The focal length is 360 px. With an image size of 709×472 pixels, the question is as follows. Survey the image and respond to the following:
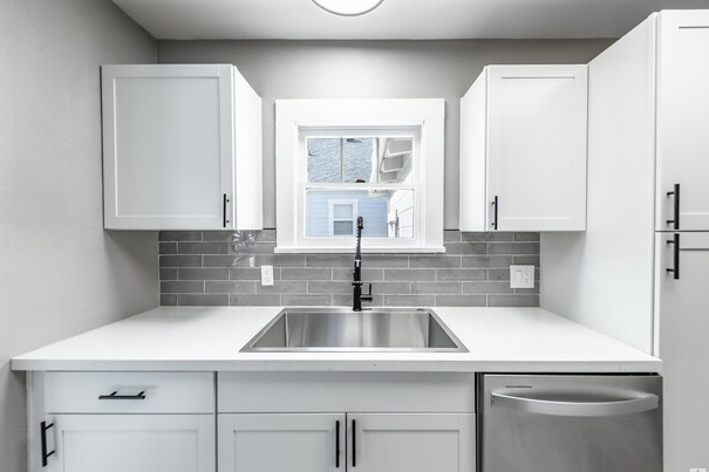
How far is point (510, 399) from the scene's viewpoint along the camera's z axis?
1.20 meters

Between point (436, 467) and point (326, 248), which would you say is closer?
point (436, 467)

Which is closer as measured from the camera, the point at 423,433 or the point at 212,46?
the point at 423,433

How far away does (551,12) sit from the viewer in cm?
172

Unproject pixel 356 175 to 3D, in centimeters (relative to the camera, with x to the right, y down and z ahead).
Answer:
(2, -35, 209)

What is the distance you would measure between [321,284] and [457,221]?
0.84 metres

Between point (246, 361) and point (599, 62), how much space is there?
1843mm

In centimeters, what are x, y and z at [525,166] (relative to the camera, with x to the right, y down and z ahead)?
(77, -31, 161)

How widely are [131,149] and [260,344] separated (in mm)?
1049

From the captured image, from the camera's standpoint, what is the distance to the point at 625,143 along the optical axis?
134cm

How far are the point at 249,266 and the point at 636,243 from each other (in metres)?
1.78

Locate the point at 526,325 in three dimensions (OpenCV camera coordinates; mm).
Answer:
(795, 410, 1652)

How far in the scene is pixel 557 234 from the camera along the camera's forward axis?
1833 mm

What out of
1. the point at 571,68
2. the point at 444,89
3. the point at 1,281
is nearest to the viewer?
the point at 1,281

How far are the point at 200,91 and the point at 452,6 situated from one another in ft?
4.03

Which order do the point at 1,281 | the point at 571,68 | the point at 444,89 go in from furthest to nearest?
1. the point at 444,89
2. the point at 571,68
3. the point at 1,281

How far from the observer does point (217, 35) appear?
1.97 metres

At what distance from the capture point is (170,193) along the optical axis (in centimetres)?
163

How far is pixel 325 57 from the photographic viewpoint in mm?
1995

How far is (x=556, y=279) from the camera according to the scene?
1.85 metres

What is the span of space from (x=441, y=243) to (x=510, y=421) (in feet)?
3.21

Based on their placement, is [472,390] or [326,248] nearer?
[472,390]

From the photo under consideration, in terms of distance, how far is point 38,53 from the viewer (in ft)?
4.36
